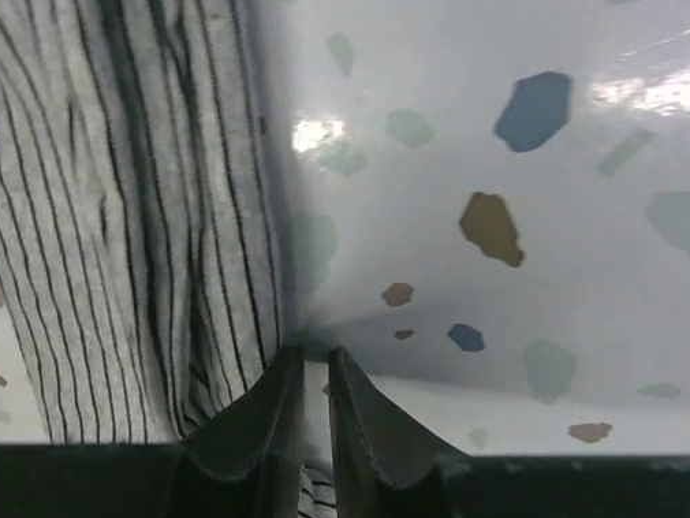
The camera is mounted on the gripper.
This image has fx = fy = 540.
the spot at 533,391 distance from viewpoint (inches): 5.5
camera range to the spot at 601,86 (inches): 3.9
the spot at 384,186 z distance from camera (inches): 4.7
estimated depth of the spot at 519,85 (inches): 4.0
